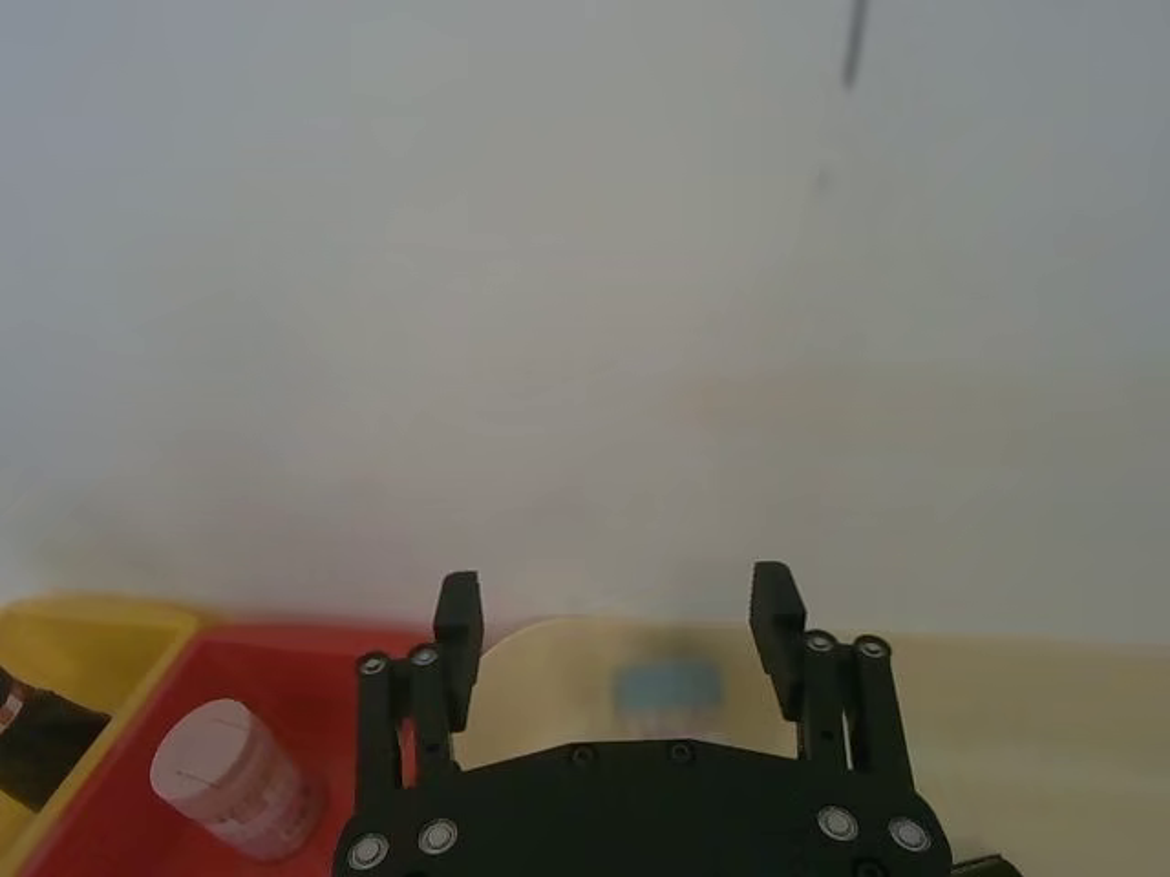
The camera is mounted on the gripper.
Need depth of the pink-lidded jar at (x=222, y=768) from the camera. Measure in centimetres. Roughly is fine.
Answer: approximately 33 centimetres
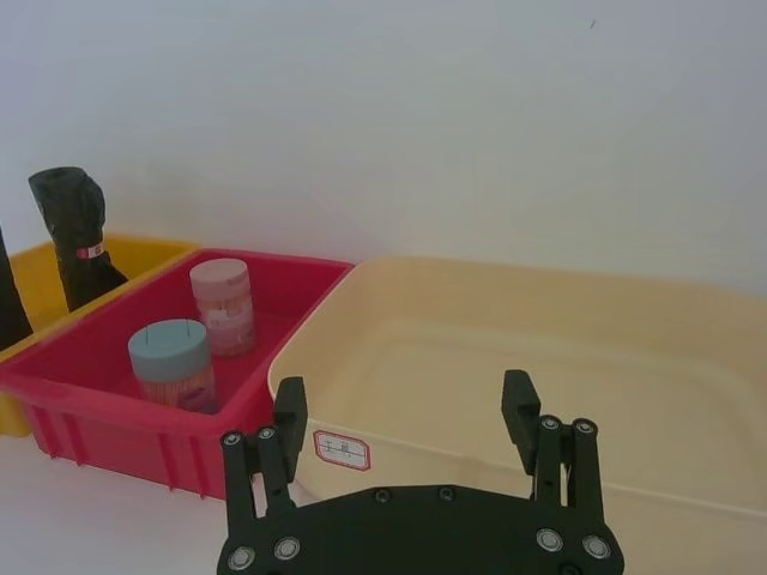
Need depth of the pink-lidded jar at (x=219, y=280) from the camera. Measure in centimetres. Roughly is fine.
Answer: approximately 40 centimetres
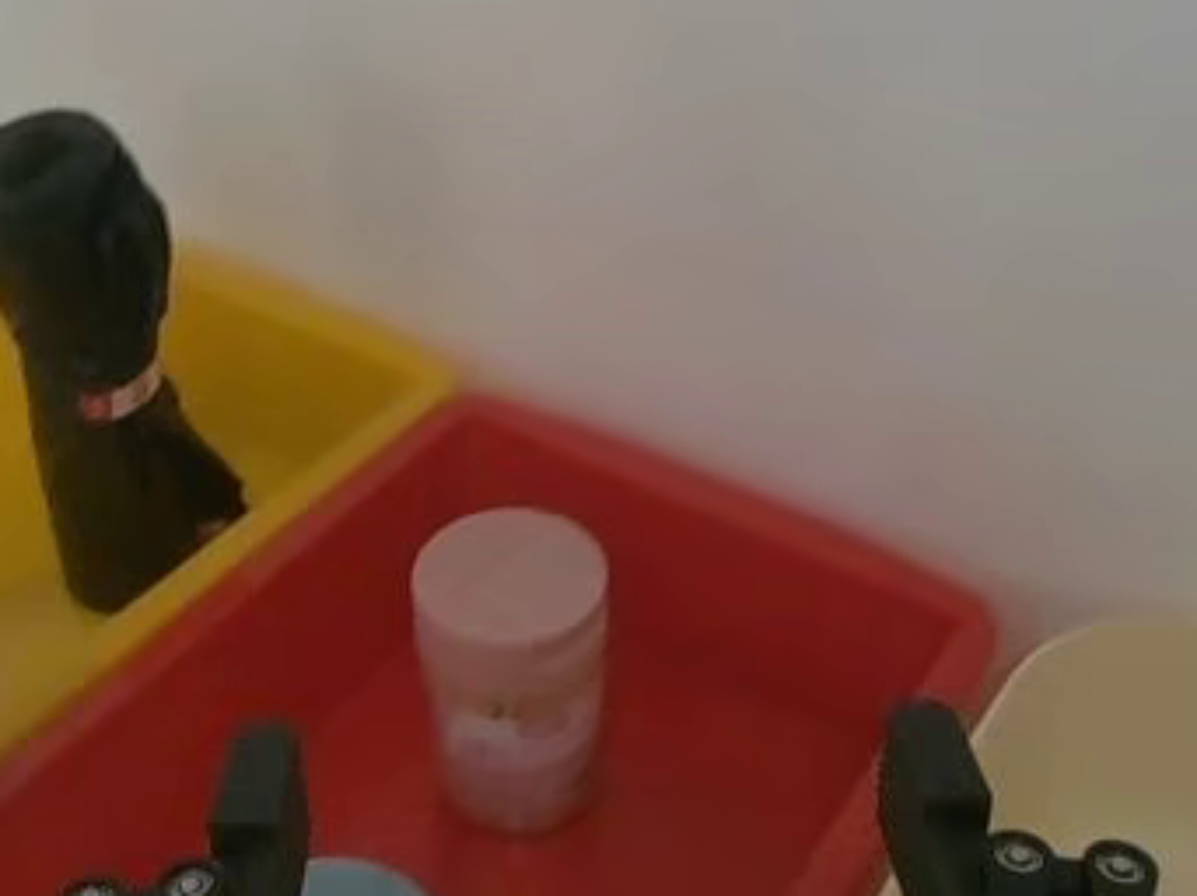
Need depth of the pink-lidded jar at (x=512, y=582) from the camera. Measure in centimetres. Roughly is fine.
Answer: approximately 35 centimetres
